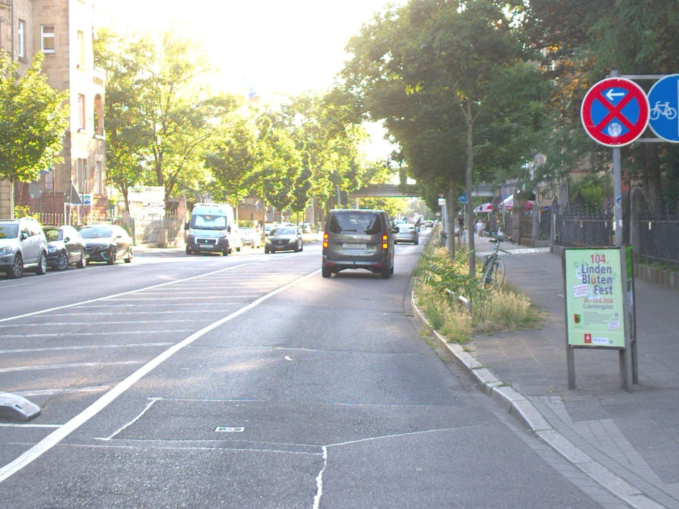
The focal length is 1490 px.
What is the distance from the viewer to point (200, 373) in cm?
1592

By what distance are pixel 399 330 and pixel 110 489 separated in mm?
14523

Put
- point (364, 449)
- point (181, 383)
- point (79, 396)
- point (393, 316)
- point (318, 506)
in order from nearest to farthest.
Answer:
point (318, 506), point (364, 449), point (79, 396), point (181, 383), point (393, 316)

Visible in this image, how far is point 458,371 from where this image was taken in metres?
17.4

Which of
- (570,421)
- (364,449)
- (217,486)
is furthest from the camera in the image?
(570,421)

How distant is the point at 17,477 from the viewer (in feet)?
31.1

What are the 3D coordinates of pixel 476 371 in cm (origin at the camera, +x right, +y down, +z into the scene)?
(153, 130, 1662)

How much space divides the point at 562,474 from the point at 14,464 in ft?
12.1

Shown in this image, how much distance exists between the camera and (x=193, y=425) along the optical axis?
12.1m

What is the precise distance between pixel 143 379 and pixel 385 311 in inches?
544

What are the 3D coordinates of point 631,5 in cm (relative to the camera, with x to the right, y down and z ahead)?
(533, -451, 2717)

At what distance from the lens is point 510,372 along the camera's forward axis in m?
15.9

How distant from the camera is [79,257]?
157 feet

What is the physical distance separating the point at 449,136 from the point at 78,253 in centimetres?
1432

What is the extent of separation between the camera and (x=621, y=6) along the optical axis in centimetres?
2792

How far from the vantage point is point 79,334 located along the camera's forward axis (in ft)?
67.8

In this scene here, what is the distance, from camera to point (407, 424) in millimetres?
12443

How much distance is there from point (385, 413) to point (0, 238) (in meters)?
29.5

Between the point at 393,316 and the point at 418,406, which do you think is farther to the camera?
the point at 393,316

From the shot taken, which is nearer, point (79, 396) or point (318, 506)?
point (318, 506)

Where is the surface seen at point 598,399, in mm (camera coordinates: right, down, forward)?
(2315, 1285, 13303)

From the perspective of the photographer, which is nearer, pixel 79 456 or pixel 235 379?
pixel 79 456

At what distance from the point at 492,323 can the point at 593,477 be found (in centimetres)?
1019
